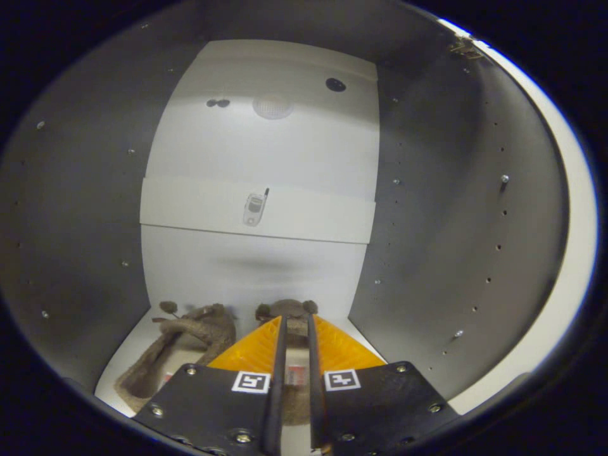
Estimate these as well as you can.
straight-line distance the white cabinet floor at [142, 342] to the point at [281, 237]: 25.7 centimetres
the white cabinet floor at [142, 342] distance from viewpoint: 15.8 centimetres
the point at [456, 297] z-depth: 14.2 centimetres
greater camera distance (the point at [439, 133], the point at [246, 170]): the point at [246, 170]
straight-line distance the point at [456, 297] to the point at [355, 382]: 14.6 centimetres
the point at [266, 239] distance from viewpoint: 27.7 centimetres
